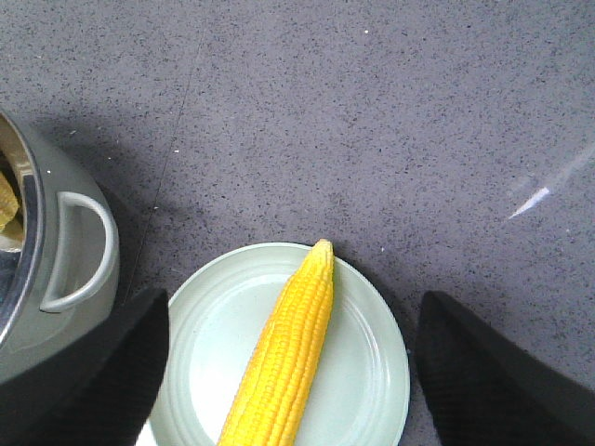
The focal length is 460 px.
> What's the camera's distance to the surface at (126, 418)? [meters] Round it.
Roughly 0.09 meters
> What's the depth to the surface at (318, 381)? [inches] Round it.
Roughly 14 inches
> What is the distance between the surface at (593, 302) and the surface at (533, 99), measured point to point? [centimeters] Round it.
Roughly 19 centimeters
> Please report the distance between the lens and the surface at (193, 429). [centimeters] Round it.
Roughly 35 centimeters
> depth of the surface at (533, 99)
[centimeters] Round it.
Roughly 45 centimeters
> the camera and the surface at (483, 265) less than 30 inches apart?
Yep
